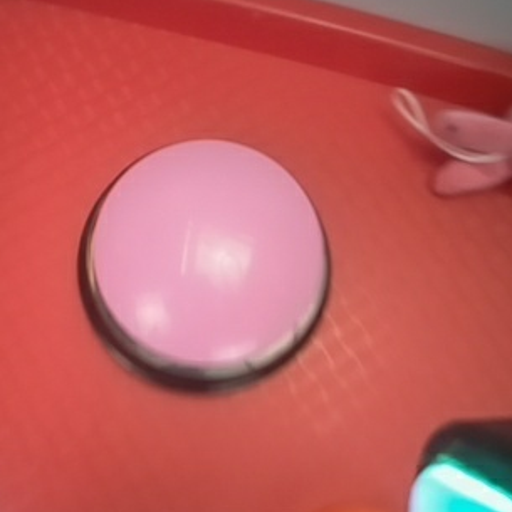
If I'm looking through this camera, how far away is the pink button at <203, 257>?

~16.7 cm

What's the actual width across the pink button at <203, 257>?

~7.4 cm

